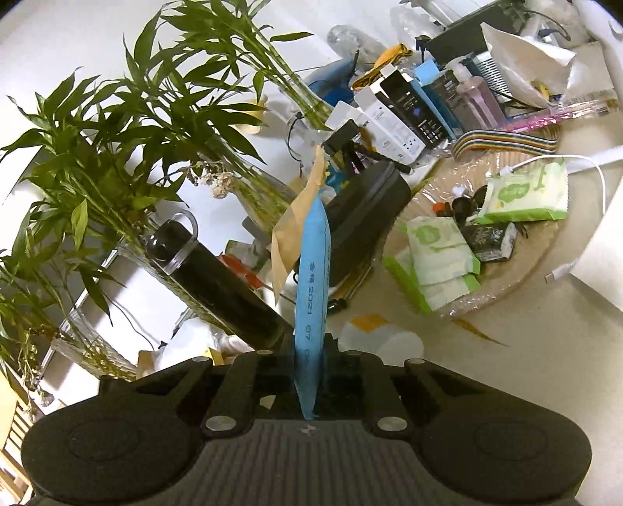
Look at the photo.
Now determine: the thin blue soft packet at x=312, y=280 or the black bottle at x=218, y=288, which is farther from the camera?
The black bottle.
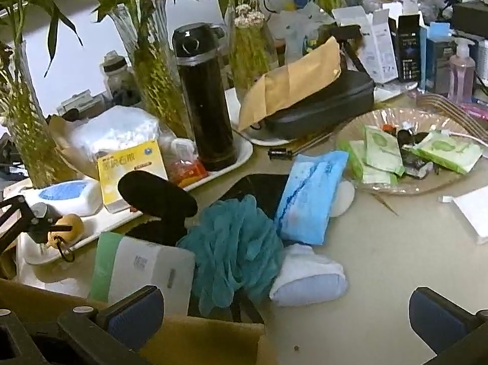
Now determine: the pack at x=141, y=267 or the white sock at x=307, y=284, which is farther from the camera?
The white sock.
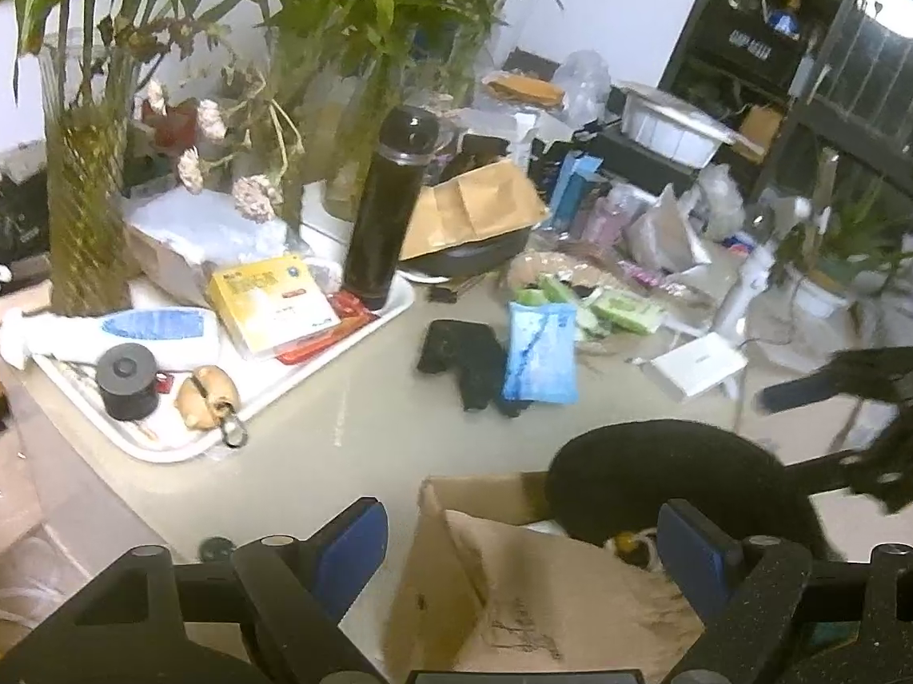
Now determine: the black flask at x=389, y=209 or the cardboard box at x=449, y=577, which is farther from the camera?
The black flask.
